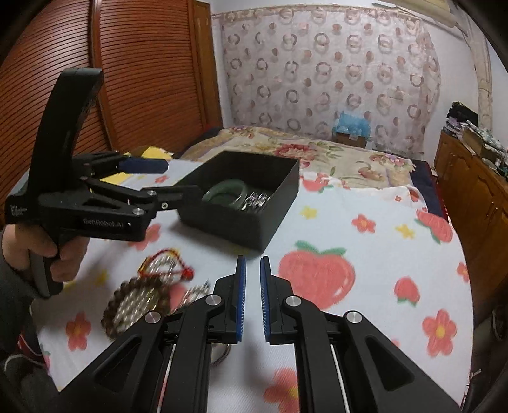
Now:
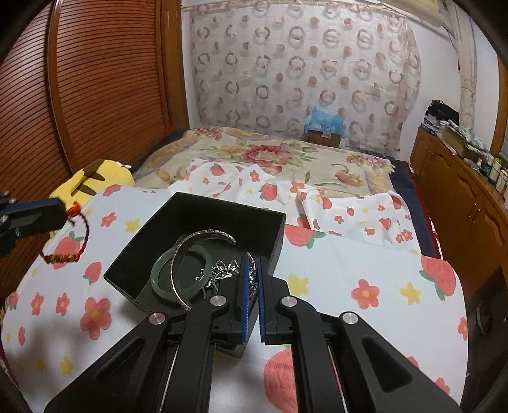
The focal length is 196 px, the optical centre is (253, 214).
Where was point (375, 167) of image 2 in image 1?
[396, 165]
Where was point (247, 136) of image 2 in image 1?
[278, 136]
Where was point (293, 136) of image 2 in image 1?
[322, 138]
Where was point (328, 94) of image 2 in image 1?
[354, 98]
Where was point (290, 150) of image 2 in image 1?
[317, 148]
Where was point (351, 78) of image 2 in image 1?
[375, 82]
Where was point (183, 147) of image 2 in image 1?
[218, 143]
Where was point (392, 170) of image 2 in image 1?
[413, 169]
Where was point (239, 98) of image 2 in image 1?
[271, 101]
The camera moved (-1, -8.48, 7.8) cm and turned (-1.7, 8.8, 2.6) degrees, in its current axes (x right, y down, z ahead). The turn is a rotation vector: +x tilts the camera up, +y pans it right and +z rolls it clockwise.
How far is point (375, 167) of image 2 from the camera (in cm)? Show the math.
Same point in image 1: (396, 165)
Lens distortion: too large to triangulate
Depth by eye ≈ 97.3 cm
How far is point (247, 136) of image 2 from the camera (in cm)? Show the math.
Same point in image 1: (278, 136)
Lens distortion: too large to triangulate
Depth by eye ≈ 124.1 cm
